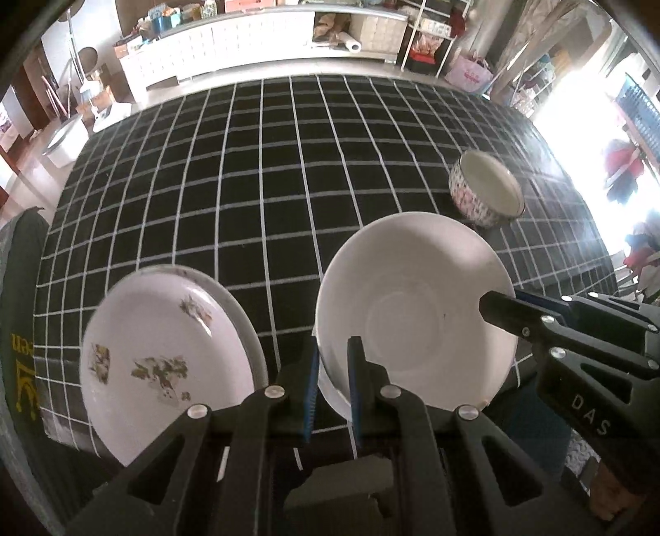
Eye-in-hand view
(1) Locate a small patterned bowl and estimate the distance from the camera (cm). If it isn't there, say "None".
Solution: [487, 188], 26.9 centimetres
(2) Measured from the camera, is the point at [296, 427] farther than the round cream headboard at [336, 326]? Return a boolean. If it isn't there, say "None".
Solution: None
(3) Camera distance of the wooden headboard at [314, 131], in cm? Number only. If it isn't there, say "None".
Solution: None
(4) Do you see a white grid anywhere? Return a boolean.
Solution: True
(5) Compute the depth of the plain white bowl at [412, 313] in camera coordinates. I need it in cm. Number only. If it isn't there, say "None".
Solution: 16.4
